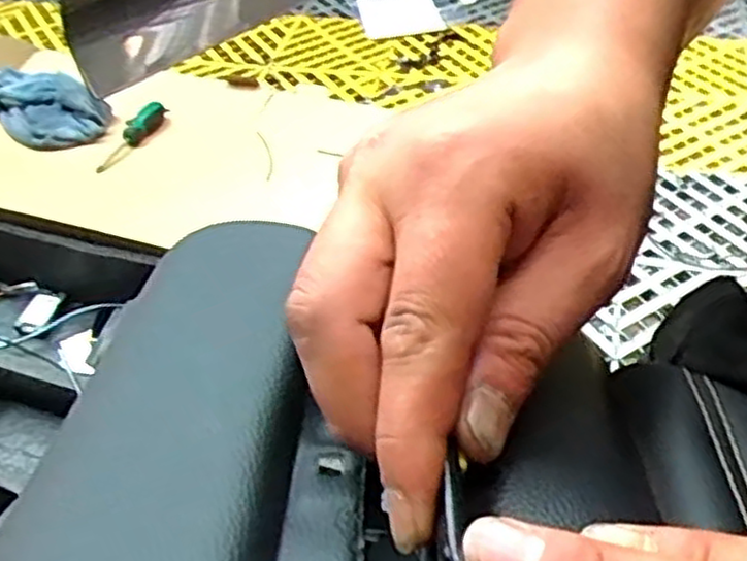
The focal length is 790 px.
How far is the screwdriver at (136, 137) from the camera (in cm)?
117.2
